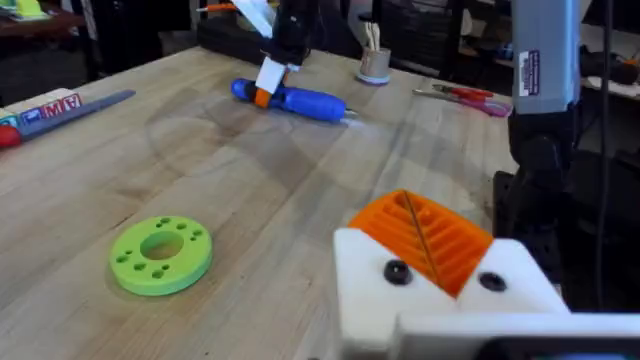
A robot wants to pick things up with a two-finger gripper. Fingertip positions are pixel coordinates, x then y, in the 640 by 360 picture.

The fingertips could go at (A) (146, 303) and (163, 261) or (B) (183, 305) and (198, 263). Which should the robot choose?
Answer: A

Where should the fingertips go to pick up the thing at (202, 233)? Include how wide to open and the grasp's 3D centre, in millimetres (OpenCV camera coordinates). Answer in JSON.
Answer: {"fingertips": [[161, 257], [219, 277]], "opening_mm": 62, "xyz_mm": [-120, 79, 343]}

